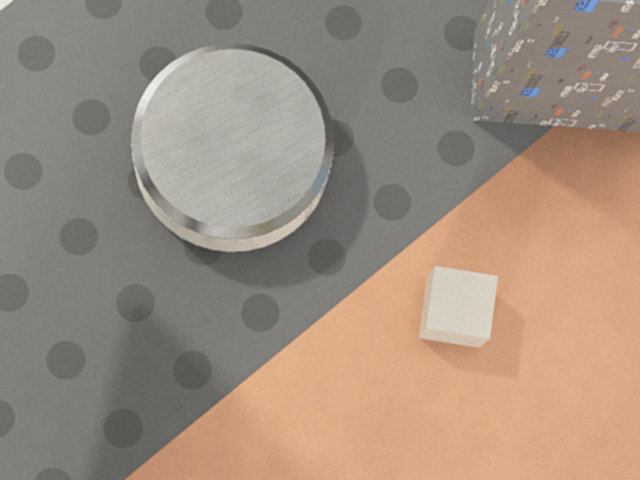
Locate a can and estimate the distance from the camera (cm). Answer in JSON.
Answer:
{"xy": [232, 147], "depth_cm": 66.9}

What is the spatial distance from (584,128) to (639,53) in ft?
0.342

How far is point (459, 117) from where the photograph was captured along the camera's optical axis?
0.715m

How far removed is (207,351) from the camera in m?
0.686

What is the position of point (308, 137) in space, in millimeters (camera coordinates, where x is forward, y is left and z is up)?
(672, 5, 43)

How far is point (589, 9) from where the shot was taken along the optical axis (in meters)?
0.573

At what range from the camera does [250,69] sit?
0.677 metres

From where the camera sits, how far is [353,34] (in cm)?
72.0

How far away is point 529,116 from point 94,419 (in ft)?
0.751

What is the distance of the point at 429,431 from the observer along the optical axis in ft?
2.247

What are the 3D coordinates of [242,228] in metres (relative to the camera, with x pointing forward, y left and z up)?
(0.663, 0.032, 0.005)

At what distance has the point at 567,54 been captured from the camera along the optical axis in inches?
24.45

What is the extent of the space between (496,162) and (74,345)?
0.201 m

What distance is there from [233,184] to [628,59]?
0.551ft

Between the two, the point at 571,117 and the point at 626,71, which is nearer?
the point at 626,71

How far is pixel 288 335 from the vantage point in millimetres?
690
